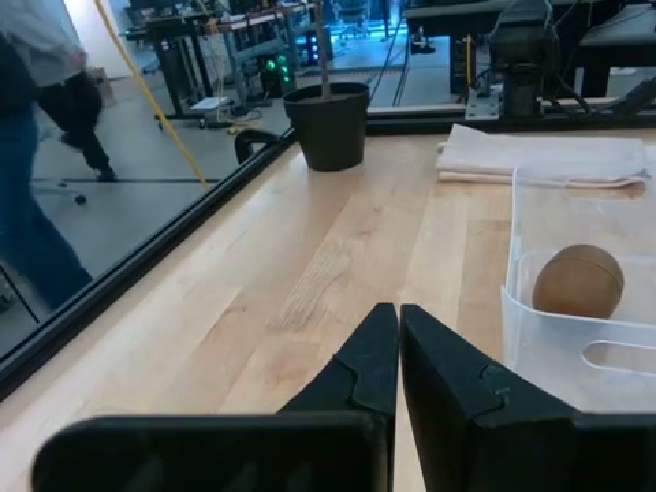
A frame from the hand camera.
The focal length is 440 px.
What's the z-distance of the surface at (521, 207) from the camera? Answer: 44.9 cm
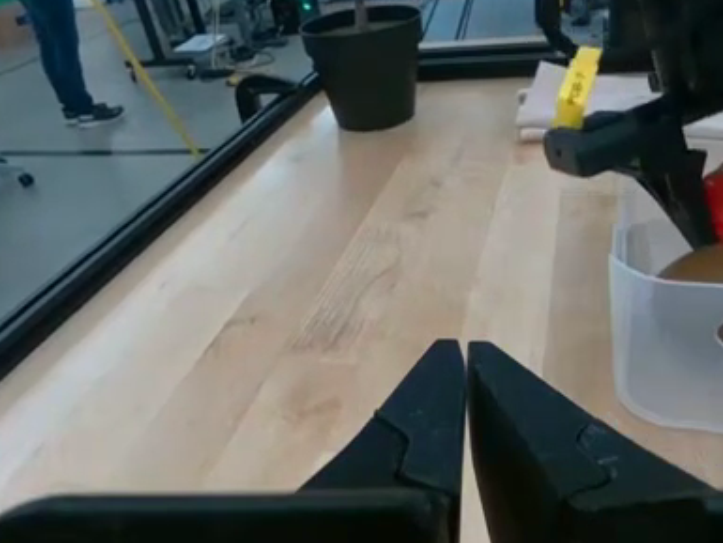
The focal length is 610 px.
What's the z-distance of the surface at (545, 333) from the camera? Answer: 31.5 cm
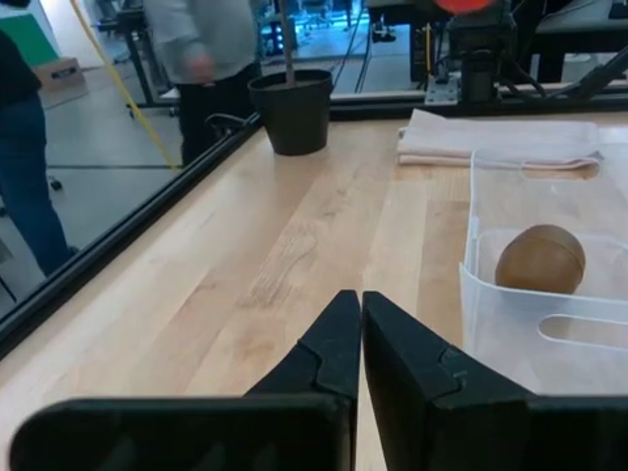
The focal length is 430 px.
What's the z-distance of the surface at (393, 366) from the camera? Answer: 7.6 cm
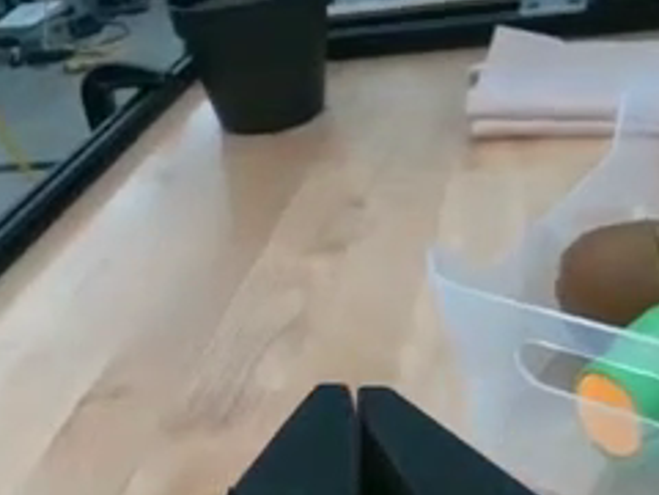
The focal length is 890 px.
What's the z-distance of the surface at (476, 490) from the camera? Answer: 7.7 cm
